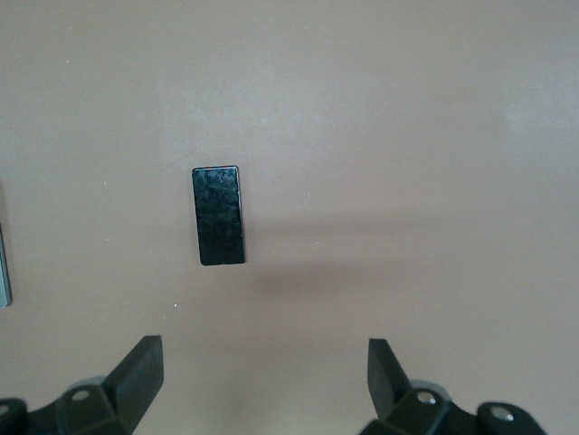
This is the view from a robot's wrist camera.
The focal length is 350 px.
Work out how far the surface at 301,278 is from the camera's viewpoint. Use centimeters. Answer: about 59 centimeters
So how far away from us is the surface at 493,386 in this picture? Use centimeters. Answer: about 62 centimeters
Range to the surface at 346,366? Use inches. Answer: about 24 inches
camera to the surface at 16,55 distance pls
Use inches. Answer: about 21 inches
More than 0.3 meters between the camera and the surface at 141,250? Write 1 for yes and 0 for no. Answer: 1
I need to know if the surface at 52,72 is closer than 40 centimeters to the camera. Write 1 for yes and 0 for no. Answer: 0
